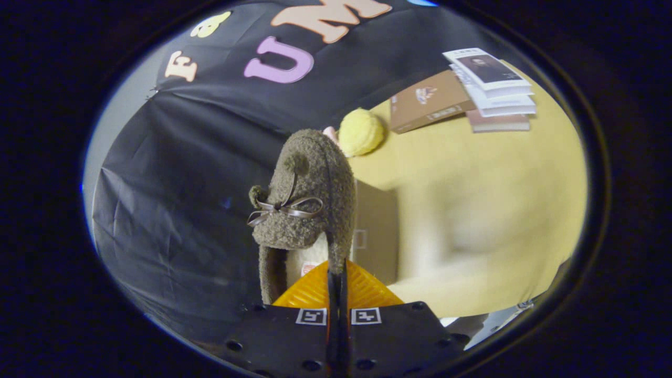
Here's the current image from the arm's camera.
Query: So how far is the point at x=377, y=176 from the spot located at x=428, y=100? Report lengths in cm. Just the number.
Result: 30.4
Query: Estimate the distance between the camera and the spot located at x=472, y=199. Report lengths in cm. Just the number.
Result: 27.9
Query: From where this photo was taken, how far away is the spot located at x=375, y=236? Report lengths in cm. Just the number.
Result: 32.9
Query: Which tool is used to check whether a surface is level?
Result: A spirit level
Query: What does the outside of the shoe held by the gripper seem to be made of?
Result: Fuzzy, woolly fabric
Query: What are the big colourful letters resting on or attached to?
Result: A black sheet
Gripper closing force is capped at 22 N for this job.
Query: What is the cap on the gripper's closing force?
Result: 22 N
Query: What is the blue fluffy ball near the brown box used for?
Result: The fluffy ball is yellow, not blue; its use isn't clear.
